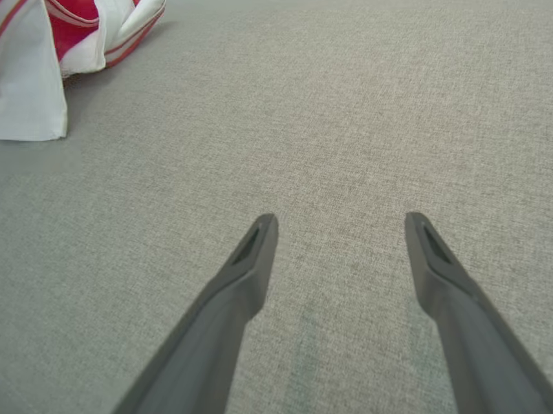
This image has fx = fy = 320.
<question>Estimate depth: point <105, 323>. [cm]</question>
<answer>19.4 centimetres</answer>
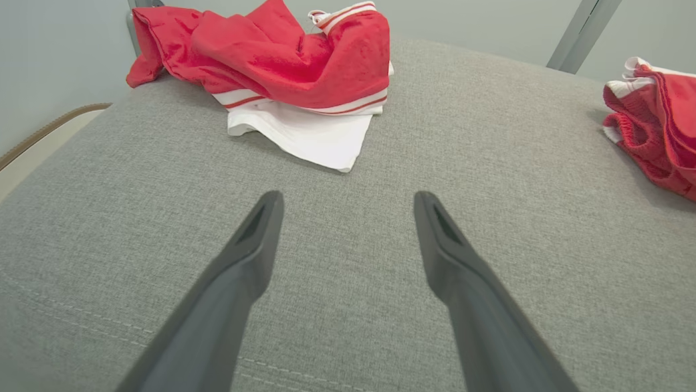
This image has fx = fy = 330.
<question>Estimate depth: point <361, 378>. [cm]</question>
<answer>18.0 centimetres</answer>
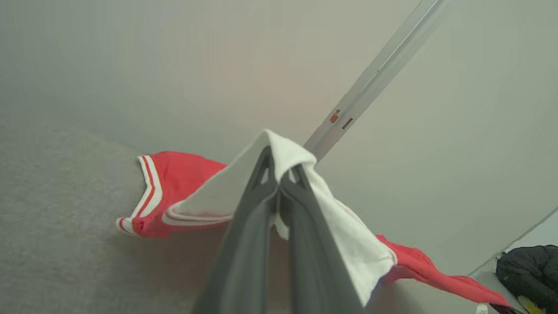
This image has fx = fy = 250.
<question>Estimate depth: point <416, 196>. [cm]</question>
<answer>82.0 centimetres</answer>
